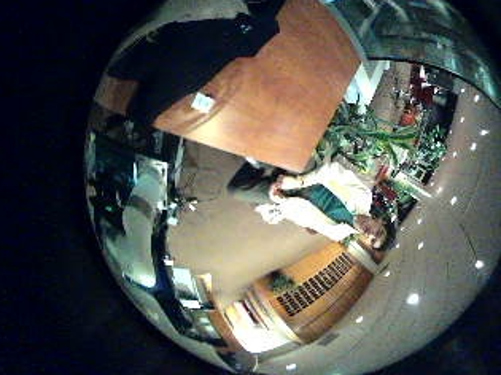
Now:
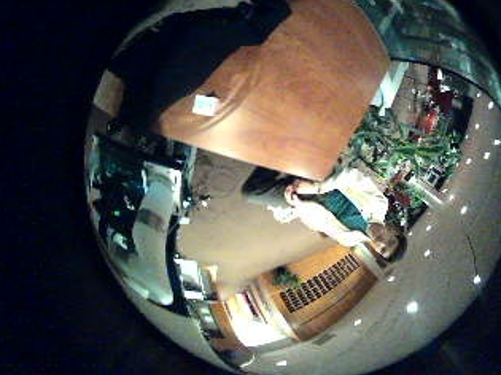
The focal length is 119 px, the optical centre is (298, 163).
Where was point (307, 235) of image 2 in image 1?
[297, 236]
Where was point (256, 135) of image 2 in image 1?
[242, 129]
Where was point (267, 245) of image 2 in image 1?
[259, 249]
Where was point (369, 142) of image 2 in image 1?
[349, 137]
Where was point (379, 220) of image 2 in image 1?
[364, 211]
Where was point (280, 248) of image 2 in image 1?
[272, 251]
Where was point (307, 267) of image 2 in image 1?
[302, 270]
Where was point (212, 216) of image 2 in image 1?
[200, 221]
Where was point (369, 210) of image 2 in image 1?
[353, 202]
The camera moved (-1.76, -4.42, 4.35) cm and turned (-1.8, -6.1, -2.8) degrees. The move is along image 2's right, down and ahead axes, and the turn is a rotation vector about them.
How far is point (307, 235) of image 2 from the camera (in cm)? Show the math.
Match in image 1: (297, 236)
Lens distortion: too large to triangulate
Depth by eye ≈ 275.3 cm
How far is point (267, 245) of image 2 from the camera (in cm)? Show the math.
Match in image 1: (259, 249)
Lens distortion: too large to triangulate
Depth by eye ≈ 207.3 cm
